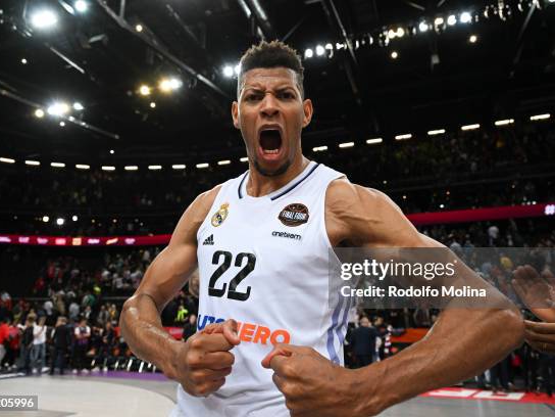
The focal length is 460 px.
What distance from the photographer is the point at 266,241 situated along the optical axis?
1.84 meters

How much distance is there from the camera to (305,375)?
1.24 metres

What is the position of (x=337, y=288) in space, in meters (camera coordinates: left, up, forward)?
(-0.24, -0.32, 1.83)

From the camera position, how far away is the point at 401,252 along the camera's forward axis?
1.72 m

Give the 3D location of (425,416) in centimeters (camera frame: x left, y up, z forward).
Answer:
(-233, -326, 722)

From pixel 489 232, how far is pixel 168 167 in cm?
1933

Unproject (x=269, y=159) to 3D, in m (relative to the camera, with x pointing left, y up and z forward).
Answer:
(0.03, 0.22, 2.07)

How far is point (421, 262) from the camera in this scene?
5.57 feet

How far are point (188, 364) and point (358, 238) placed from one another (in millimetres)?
822

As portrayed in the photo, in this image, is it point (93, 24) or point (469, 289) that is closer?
point (469, 289)

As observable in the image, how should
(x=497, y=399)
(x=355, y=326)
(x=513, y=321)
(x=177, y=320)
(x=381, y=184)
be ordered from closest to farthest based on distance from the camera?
(x=513, y=321) < (x=497, y=399) < (x=355, y=326) < (x=177, y=320) < (x=381, y=184)

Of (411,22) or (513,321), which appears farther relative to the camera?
(411,22)

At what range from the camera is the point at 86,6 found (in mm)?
11672

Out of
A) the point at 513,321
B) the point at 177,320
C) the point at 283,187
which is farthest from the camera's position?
the point at 177,320

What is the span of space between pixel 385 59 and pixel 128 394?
15.1 metres

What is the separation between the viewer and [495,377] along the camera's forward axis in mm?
9740

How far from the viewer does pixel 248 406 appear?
1.69 meters

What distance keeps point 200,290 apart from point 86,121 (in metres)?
24.5

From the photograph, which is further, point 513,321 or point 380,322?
point 380,322

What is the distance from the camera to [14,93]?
18.9m

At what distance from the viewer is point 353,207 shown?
73.1 inches

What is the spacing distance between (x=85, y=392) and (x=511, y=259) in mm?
9514

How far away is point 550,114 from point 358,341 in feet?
54.1
